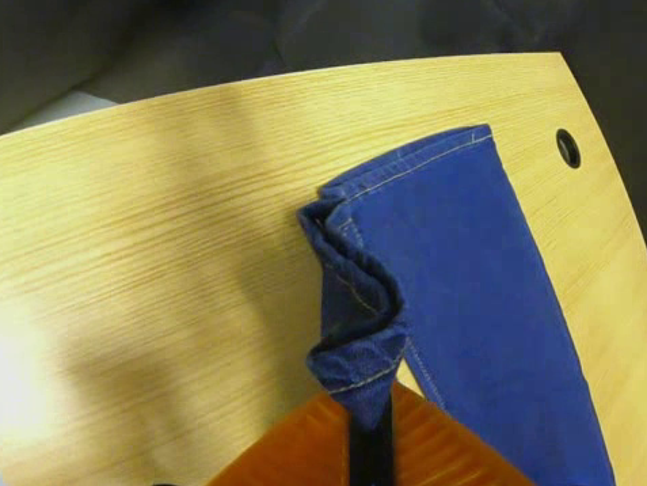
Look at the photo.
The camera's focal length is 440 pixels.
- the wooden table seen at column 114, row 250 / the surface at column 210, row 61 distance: 83.7 cm
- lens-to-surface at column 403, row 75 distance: 35.3 cm
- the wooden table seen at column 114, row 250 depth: 21.4 cm
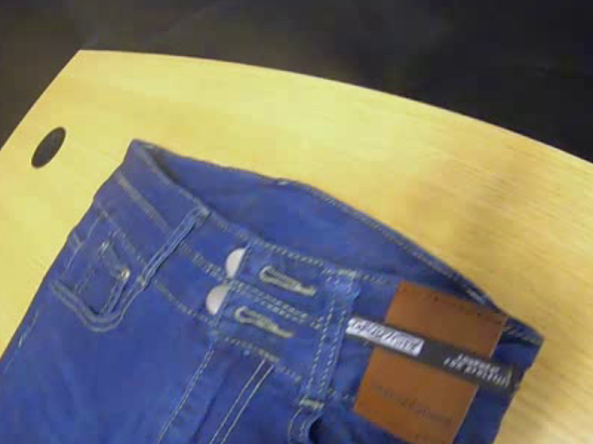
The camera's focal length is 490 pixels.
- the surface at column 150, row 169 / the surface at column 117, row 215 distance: 4.1 cm
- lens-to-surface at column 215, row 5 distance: 57.4 cm
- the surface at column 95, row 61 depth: 48.8 cm
